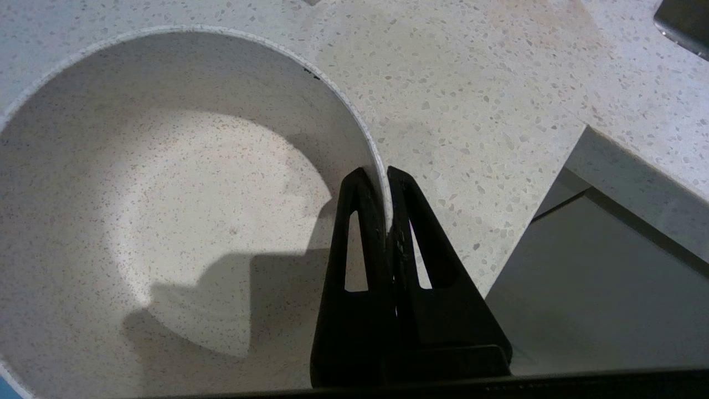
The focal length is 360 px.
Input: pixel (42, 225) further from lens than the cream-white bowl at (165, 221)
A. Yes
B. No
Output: B
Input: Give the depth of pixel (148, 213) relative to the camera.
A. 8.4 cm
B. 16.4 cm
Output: B
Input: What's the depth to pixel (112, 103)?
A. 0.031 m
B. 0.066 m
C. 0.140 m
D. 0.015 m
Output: C
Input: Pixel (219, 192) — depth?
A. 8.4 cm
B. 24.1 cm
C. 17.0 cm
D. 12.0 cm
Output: C
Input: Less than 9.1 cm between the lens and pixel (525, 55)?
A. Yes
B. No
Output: B
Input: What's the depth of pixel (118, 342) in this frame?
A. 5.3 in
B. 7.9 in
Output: A
